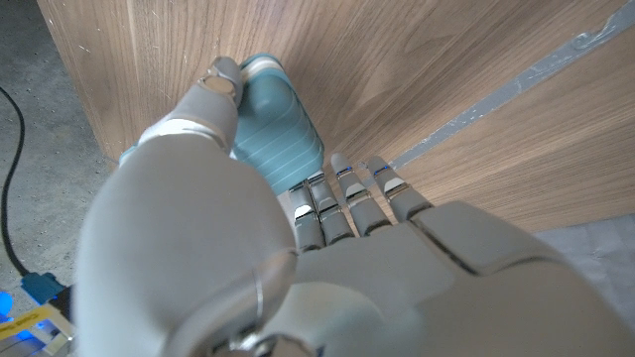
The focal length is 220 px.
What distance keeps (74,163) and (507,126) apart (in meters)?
1.054

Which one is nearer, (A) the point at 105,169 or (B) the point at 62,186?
(B) the point at 62,186

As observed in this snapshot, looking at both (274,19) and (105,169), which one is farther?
(105,169)

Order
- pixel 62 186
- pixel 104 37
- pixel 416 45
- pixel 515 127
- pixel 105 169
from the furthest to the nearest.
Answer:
pixel 105 169 → pixel 62 186 → pixel 104 37 → pixel 515 127 → pixel 416 45

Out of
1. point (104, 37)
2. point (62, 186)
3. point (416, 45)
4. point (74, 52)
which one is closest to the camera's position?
point (416, 45)

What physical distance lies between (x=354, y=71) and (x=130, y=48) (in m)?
0.281

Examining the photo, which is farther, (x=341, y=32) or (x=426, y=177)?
(x=426, y=177)

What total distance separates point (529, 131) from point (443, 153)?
82 mm

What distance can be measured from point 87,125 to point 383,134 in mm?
965

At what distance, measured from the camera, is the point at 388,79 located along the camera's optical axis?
9.09 inches

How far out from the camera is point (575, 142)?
0.768 ft

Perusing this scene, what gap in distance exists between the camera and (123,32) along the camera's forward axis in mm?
263

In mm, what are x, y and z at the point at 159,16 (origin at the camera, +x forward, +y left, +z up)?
(238, 165, 166)

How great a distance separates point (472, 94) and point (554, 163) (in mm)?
141

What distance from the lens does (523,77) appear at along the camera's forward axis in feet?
0.660

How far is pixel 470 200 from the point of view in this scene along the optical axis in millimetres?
343

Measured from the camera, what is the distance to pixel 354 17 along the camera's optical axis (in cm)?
19.6

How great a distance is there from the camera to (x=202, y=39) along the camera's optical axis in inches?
9.67

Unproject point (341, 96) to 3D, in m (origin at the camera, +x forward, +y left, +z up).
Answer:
(0.259, -0.034, 0.095)

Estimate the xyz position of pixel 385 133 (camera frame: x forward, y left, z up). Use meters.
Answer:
(0.284, -0.093, 0.060)

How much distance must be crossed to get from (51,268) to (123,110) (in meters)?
0.511

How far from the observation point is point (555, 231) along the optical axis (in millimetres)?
345

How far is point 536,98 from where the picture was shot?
0.212 meters
